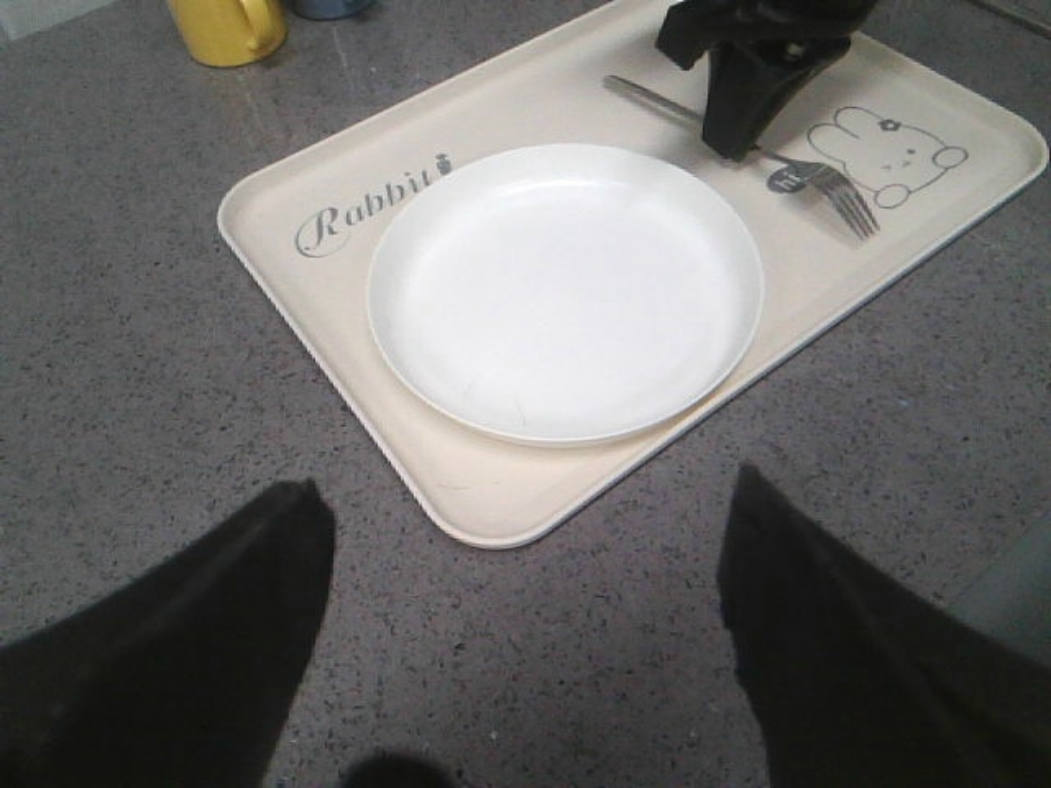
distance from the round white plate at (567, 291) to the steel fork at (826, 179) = 15 centimetres
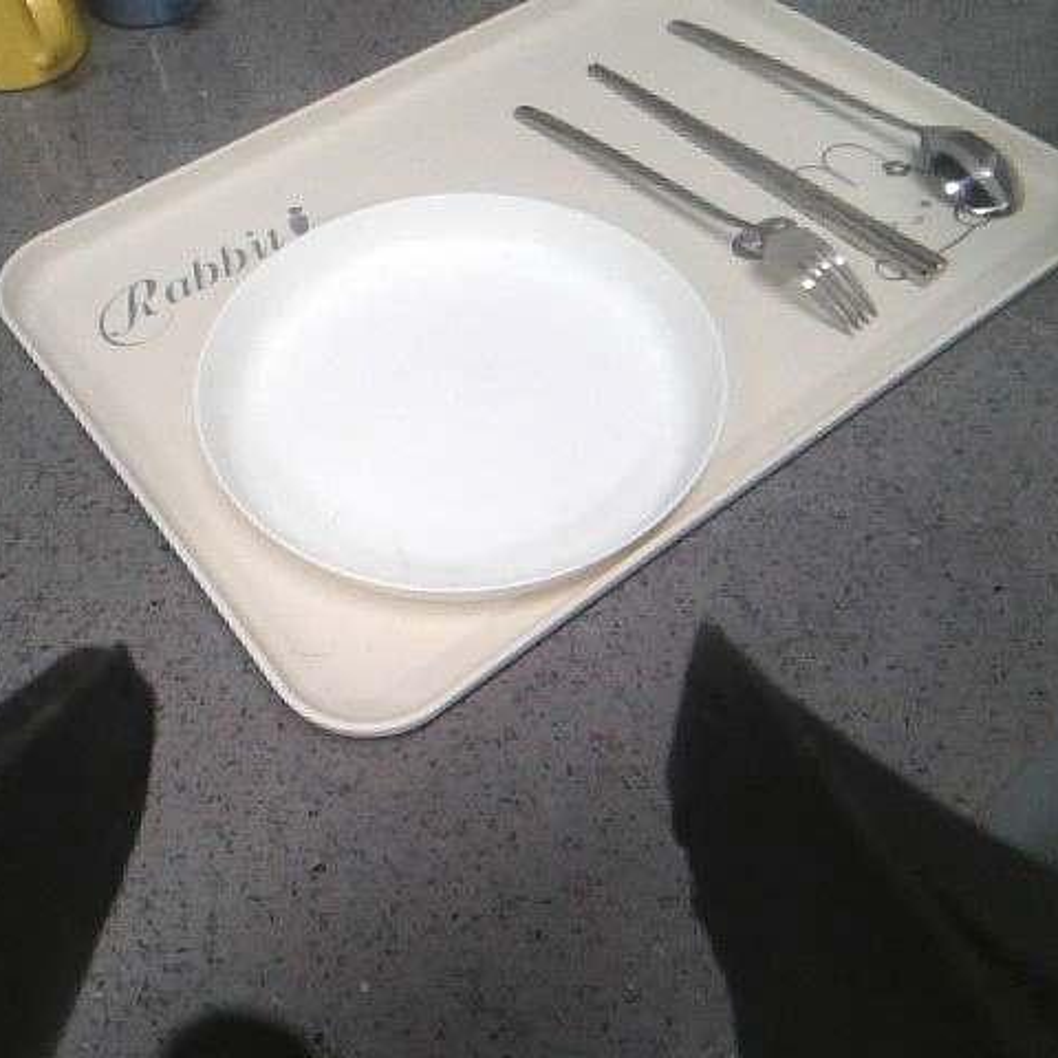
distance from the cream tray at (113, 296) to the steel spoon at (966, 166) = 35 centimetres
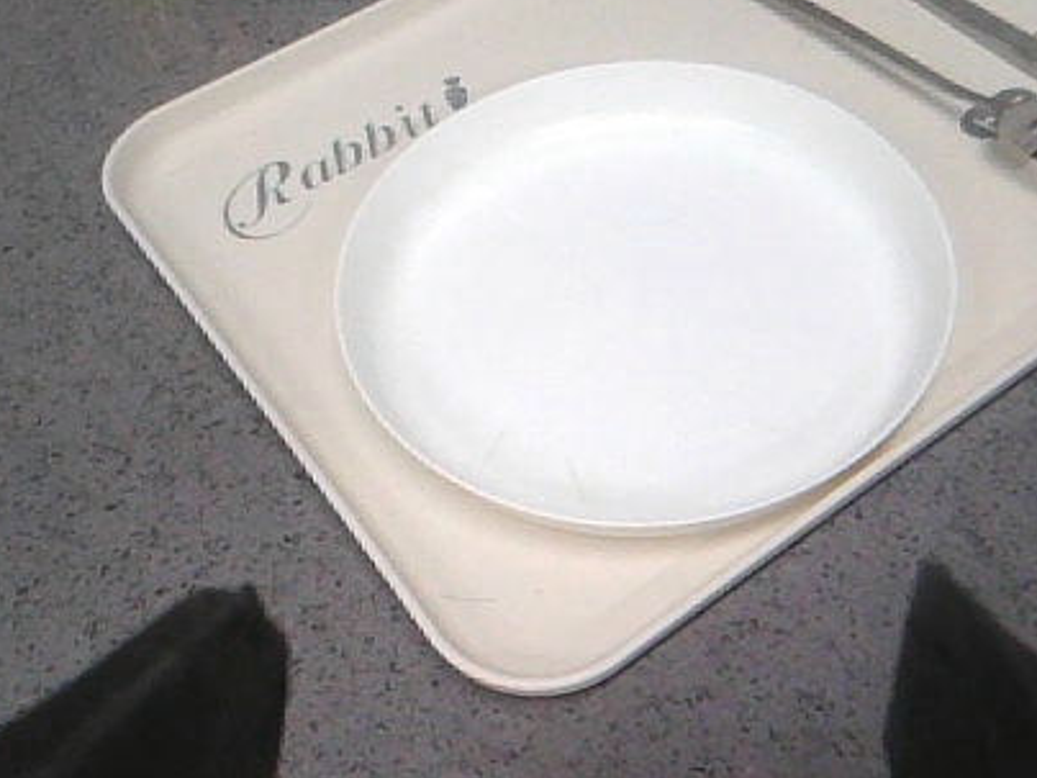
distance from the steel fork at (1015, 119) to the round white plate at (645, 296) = 14 centimetres
